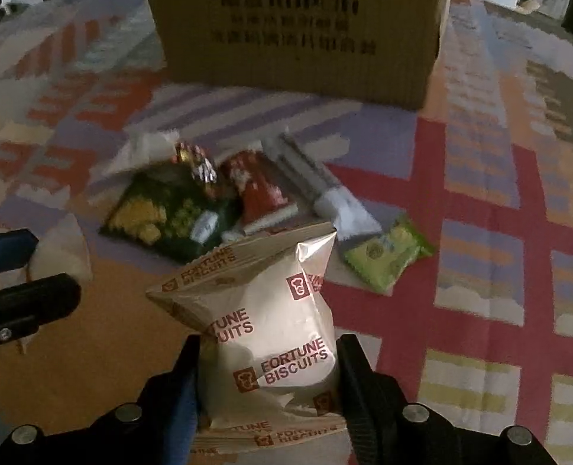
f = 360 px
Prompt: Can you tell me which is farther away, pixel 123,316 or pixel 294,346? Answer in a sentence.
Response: Pixel 123,316 is the farther one.

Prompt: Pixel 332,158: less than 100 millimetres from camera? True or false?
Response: false

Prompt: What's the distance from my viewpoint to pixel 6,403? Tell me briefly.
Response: Looks like 162 millimetres.

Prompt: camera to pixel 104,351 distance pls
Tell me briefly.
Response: Roughly 184 millimetres.

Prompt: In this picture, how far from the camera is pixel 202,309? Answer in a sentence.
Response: The depth is 99 millimetres.

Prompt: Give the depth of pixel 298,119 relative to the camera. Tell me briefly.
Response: Depth: 280 millimetres.

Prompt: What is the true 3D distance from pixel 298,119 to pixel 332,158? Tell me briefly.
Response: Around 50 millimetres.

